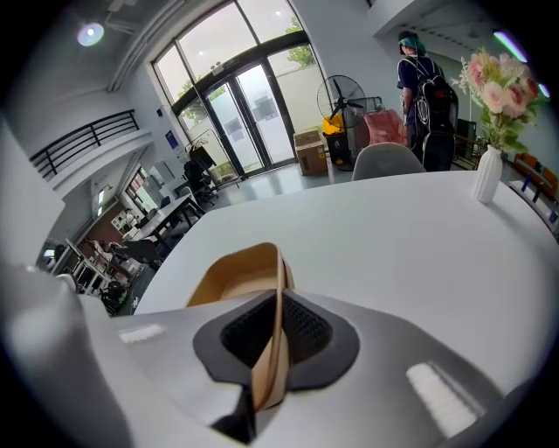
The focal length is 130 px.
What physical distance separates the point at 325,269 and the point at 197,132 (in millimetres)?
4196

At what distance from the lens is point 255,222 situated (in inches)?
13.64

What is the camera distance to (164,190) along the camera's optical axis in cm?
323.8

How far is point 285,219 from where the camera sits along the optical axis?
0.31 m

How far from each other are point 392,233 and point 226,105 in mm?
3714

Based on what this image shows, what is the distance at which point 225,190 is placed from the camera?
3503 mm

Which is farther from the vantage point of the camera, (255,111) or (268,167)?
(268,167)

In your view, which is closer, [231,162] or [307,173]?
[307,173]

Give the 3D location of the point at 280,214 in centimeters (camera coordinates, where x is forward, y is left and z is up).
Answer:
(33.4, -0.4, 2.3)

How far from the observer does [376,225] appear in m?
0.21

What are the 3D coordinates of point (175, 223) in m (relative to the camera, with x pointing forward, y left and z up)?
(1.599, 1.490, 0.003)

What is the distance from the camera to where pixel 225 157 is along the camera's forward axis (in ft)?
10.48

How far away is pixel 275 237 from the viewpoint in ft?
0.91

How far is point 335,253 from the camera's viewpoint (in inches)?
7.89

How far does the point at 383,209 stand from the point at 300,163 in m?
2.30

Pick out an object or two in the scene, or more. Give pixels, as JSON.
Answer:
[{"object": "tan wall", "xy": [236, 271]}]

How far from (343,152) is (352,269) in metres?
2.72

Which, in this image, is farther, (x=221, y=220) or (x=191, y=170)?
(x=191, y=170)
